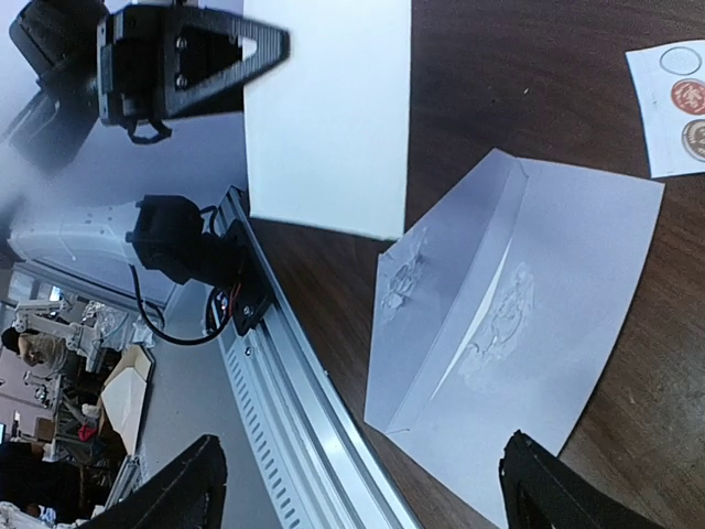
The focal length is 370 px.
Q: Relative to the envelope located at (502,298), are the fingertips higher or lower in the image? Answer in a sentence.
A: The fingertips are lower in the image.
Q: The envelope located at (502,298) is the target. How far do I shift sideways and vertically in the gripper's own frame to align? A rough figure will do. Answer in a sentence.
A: Shift 9 cm to the right and 2 cm down.
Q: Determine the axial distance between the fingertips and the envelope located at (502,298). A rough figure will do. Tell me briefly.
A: Roughly 13 cm.
